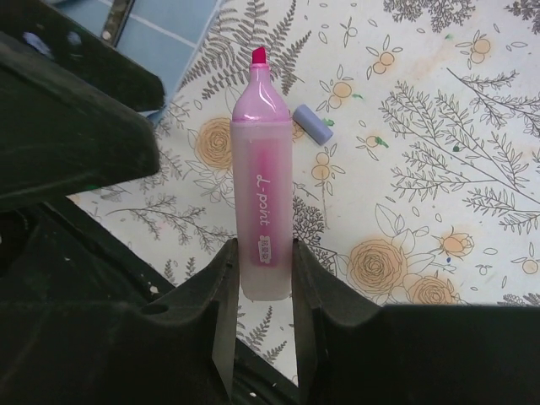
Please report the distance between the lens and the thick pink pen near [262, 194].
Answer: Roughly 0.131 metres from the viewpoint.
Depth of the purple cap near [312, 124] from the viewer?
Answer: 0.234 metres from the camera.
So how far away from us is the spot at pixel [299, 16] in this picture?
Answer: Approximately 0.242 metres.
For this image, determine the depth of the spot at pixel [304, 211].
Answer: Roughly 0.244 metres.
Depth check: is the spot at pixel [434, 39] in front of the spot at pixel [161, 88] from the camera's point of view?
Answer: no
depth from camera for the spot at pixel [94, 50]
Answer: I'd estimate 0.129 metres.
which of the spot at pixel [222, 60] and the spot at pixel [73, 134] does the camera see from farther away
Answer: That would be the spot at pixel [222, 60].
